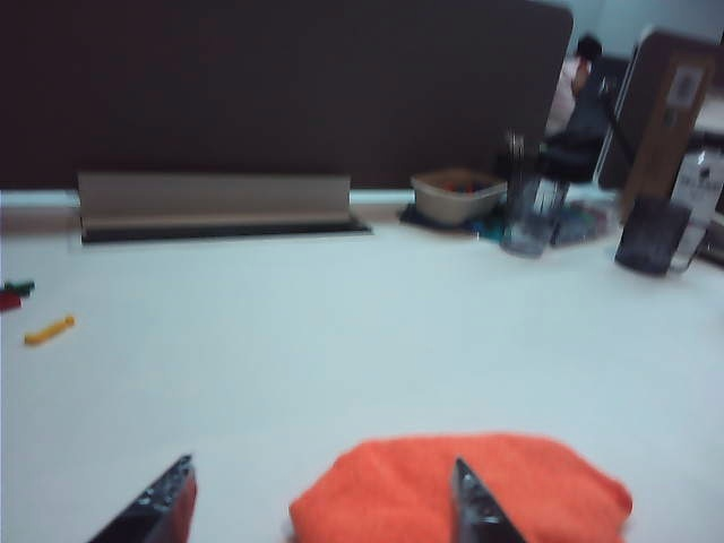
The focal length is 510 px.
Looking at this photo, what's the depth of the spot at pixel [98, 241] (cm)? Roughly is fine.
59 cm
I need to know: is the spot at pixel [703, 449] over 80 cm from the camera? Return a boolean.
false
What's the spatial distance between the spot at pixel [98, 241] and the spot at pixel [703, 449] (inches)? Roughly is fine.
25 in
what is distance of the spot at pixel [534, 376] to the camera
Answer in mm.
461 mm
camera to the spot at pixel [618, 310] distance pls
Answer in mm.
617 mm
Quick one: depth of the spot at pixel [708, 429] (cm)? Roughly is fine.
43 cm
